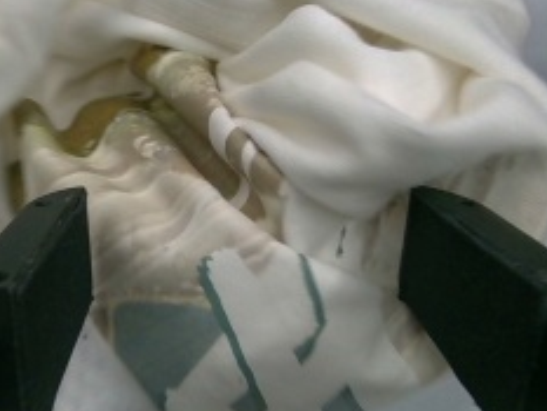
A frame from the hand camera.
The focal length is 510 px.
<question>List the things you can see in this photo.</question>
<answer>Crumpled cream fabric with a teal print and olive-brown patches, between two dark gripper fingers.</answer>
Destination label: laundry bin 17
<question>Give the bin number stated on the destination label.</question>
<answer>The destination is bin 17.</answer>
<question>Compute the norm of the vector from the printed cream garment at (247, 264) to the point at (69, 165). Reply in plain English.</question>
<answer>A string stretched from the printed cream garment at (247, 264) to the point at (69, 165) would measure 4.9 centimetres.</answer>
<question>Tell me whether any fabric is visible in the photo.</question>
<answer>Yes, it is.</answer>
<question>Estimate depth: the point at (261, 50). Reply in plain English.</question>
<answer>The point at (261, 50) is at a depth of 9.7 centimetres.</answer>
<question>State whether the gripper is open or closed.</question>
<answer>It is open.</answer>
